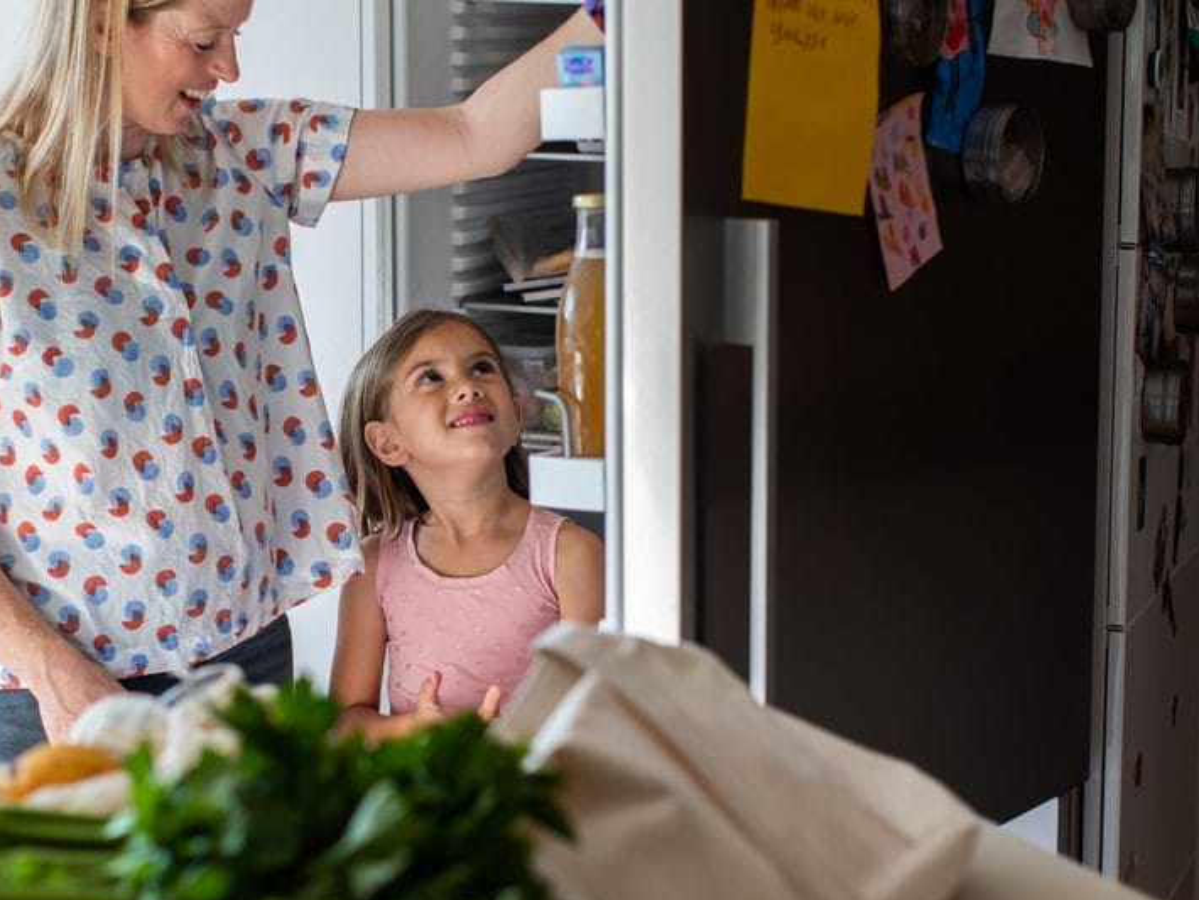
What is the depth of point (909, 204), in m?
2.004
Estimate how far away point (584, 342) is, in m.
1.892
